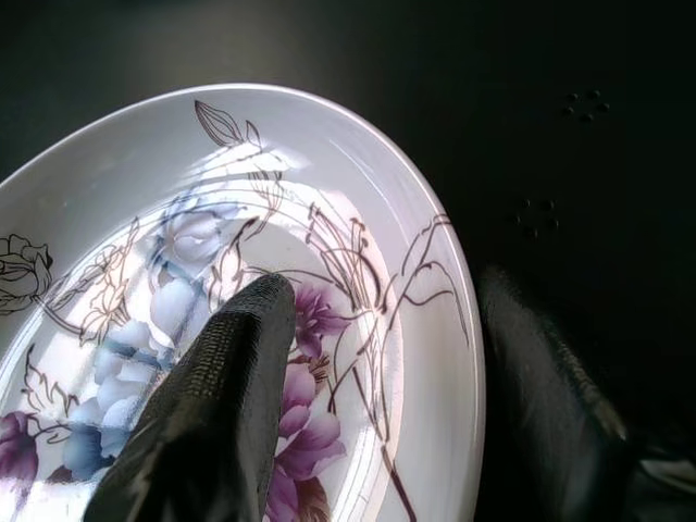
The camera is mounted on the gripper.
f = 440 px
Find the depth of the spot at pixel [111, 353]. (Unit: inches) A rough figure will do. It's roughly 6 in from the lens.
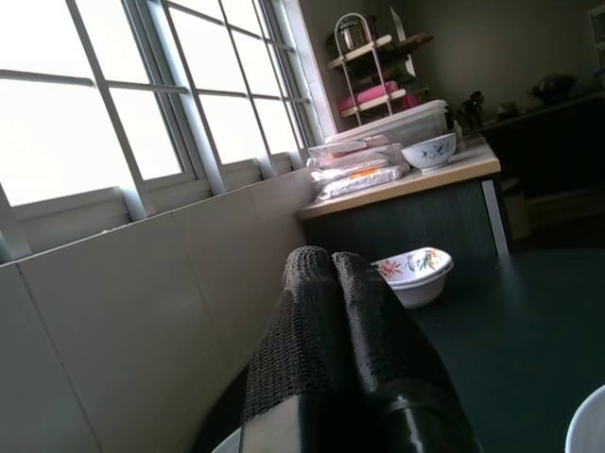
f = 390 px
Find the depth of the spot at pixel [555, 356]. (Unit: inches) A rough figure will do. It's roughly 15 in from the lens.
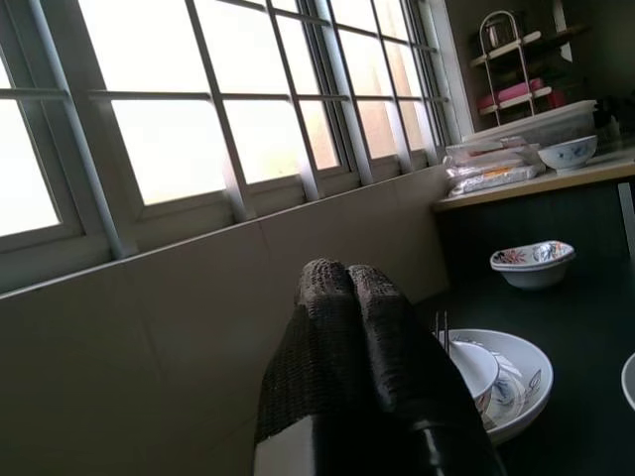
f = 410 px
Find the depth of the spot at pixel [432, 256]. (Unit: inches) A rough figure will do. It's roughly 37 in from the lens.
